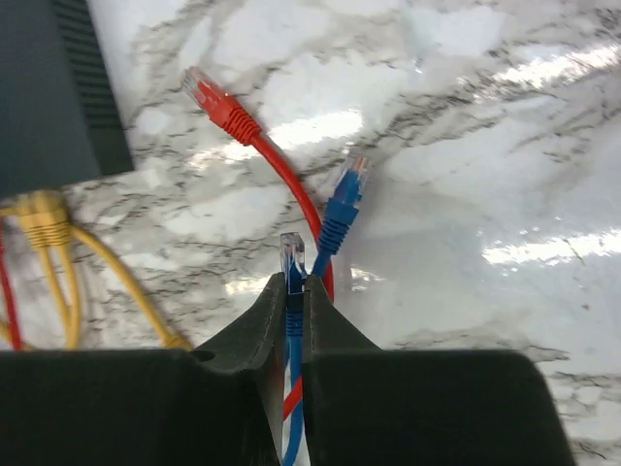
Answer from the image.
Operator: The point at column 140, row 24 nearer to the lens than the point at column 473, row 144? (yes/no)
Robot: No
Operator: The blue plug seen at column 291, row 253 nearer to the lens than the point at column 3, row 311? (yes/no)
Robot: Yes
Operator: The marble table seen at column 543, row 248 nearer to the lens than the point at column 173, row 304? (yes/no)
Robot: Yes
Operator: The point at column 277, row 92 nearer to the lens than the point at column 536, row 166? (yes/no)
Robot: No
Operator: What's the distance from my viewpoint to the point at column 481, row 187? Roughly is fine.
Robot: 0.16 m
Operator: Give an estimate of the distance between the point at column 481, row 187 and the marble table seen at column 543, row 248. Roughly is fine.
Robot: 0.04 m
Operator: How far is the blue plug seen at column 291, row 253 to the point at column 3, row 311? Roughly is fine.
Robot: 0.25 m
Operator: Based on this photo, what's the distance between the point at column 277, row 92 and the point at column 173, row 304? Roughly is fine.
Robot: 0.13 m
